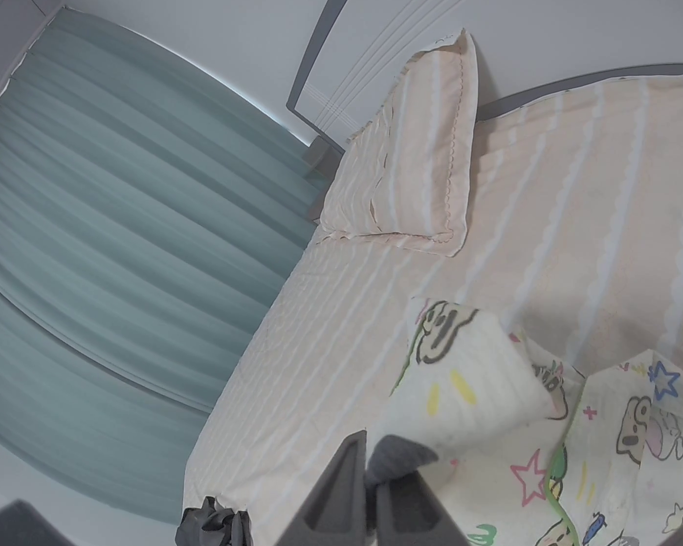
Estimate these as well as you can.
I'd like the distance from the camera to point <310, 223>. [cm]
around 155.5 centimeters
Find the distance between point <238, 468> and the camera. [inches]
around 22.5 inches
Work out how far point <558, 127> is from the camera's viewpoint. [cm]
around 29.7 centimeters
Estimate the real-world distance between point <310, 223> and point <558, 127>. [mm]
around 1367 millimeters
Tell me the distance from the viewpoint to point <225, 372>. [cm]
around 145.7 centimeters
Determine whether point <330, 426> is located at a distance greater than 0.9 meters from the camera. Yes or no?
no
